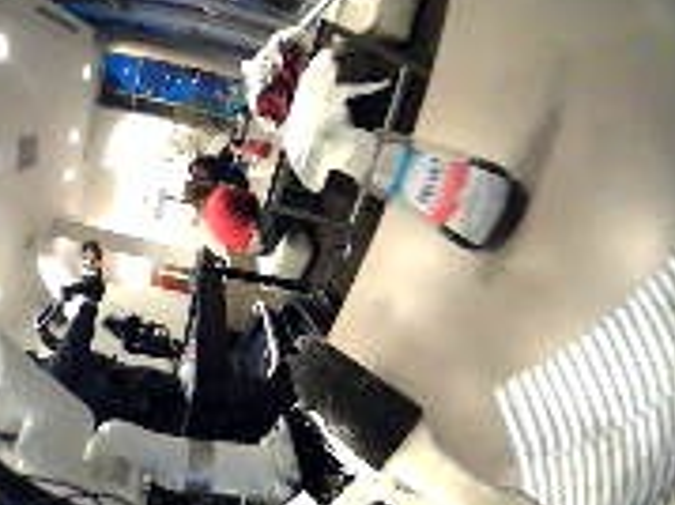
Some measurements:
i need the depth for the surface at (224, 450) The surface at (224, 450) sits about 0.400 metres away.
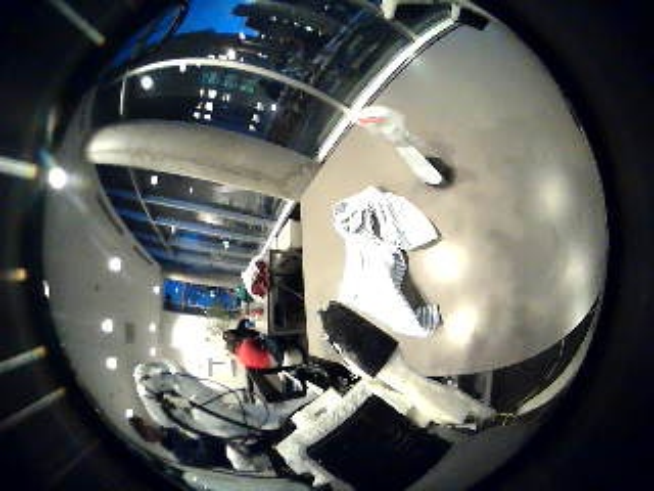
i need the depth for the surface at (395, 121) The surface at (395, 121) sits about 0.176 metres away.
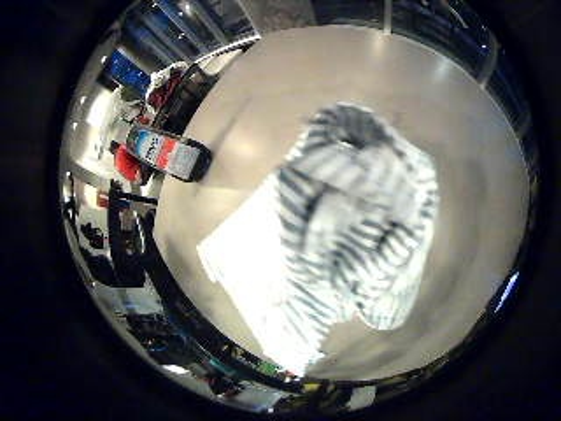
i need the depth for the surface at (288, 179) The surface at (288, 179) sits about 0.088 metres away.
